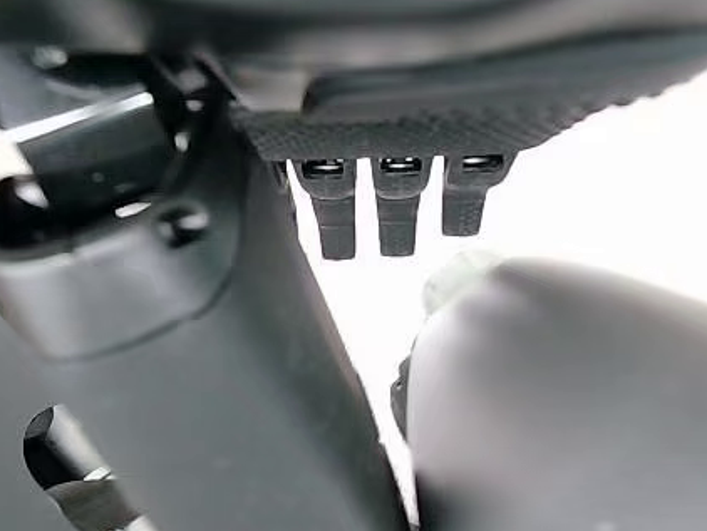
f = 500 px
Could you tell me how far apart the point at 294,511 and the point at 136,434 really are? 25 millimetres.
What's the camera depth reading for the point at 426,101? 66 millimetres.
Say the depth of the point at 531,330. 110 millimetres.
